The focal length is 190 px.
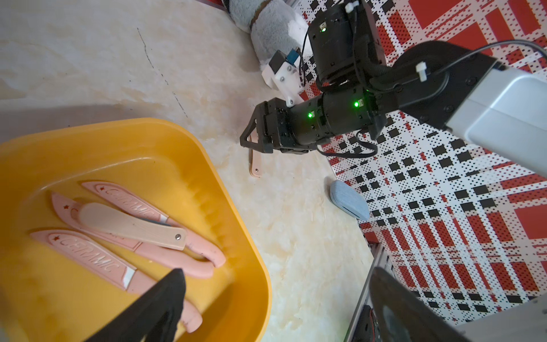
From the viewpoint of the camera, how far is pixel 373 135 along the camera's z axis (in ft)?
0.765

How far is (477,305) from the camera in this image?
486 millimetres

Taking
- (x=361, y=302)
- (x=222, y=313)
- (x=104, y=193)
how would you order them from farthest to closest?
(x=361, y=302)
(x=222, y=313)
(x=104, y=193)

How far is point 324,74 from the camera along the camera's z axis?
0.232 metres

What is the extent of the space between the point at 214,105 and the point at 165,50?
10.7 cm

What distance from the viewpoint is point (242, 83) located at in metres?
0.406

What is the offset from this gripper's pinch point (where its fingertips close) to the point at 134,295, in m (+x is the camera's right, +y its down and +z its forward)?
(-0.142, 0.068, 0.097)

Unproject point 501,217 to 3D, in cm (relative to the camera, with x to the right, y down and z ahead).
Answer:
(49.1, 9.9, 41.5)

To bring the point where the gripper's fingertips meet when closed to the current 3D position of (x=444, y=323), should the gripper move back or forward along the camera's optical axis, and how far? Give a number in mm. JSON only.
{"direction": "back", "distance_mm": 33}

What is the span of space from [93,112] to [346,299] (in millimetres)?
508

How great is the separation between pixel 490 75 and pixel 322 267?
0.353 meters

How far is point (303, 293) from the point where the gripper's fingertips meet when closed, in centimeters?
28.4

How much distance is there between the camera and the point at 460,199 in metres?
0.449

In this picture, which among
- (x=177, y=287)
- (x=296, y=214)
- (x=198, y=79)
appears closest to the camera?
(x=177, y=287)

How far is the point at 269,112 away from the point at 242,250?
178 millimetres

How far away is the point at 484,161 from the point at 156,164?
61.9cm

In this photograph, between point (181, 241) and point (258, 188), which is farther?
point (258, 188)

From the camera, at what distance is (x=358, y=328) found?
378 millimetres

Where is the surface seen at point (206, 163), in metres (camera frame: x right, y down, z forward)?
(-0.081, -0.006, 0.226)

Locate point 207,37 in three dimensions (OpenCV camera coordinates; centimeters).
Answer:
(-13.7, -24.7, 38.4)

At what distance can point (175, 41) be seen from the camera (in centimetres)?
32.8

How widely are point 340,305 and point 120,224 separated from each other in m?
0.401

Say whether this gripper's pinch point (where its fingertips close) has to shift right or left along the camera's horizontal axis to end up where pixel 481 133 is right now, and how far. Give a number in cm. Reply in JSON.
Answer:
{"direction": "right", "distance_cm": 17.8}

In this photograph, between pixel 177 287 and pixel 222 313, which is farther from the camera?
pixel 222 313

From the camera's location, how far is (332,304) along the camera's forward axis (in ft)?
1.213

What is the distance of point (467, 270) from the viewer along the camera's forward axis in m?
0.478

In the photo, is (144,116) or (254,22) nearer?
(144,116)
